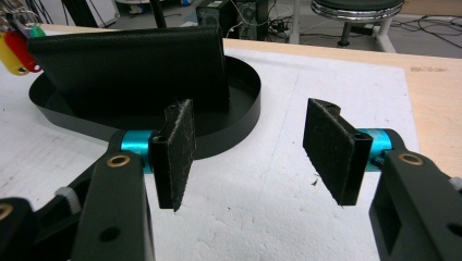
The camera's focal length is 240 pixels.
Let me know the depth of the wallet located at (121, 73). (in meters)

It's about 0.24 m away.

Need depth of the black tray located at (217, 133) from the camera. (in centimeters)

Depth: 21 cm.

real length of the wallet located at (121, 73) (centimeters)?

Best guess, 19 cm.

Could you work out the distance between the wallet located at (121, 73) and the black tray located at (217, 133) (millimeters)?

That's roughly 120 mm.

